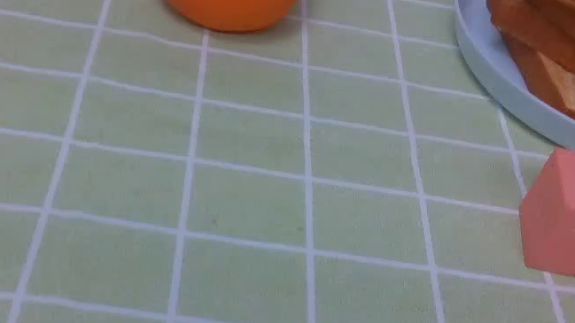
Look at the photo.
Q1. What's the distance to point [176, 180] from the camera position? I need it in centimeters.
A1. 29.7

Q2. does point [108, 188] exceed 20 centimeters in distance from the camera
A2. yes

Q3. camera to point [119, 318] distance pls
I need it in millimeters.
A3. 245

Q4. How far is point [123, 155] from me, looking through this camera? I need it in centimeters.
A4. 30.0

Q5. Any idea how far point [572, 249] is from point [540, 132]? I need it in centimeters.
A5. 8.5

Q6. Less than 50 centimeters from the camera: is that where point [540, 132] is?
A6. yes

